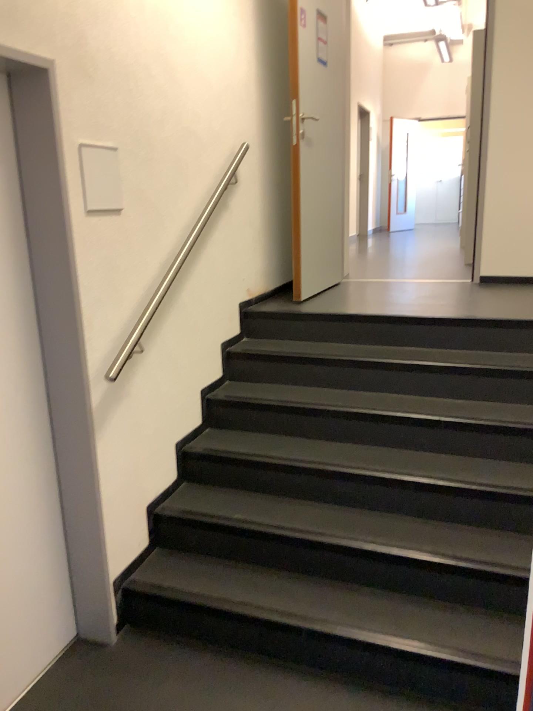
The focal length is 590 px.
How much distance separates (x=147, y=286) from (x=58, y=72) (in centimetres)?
84

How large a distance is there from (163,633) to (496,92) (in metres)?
3.55

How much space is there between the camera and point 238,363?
3.13 metres

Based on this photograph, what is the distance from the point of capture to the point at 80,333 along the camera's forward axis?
2.00m

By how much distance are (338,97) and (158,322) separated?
78.1 inches

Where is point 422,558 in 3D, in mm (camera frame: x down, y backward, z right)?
(757, -2129, 564)

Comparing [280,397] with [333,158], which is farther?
[333,158]

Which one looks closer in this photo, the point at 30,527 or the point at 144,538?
the point at 30,527

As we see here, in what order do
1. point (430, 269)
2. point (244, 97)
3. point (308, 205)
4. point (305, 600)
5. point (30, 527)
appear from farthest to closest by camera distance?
point (430, 269) > point (308, 205) > point (244, 97) > point (305, 600) > point (30, 527)

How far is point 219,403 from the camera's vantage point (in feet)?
9.54

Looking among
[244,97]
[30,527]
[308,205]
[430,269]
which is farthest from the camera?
[430,269]

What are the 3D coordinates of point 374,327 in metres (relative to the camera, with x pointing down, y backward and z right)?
(-0.11, -3.13, 0.58)

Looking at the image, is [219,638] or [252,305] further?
[252,305]

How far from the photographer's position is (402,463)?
8.05 feet

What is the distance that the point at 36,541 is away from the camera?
2.04 m

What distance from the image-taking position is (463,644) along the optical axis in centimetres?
195

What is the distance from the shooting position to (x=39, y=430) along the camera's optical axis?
202 cm

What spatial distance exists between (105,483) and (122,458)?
13cm

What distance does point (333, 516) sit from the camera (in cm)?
239

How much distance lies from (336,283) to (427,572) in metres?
2.01

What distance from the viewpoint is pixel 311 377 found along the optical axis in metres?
2.94

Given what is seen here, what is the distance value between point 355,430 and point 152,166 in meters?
1.43

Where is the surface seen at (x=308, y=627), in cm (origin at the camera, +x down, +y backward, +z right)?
(97, -206, 15)
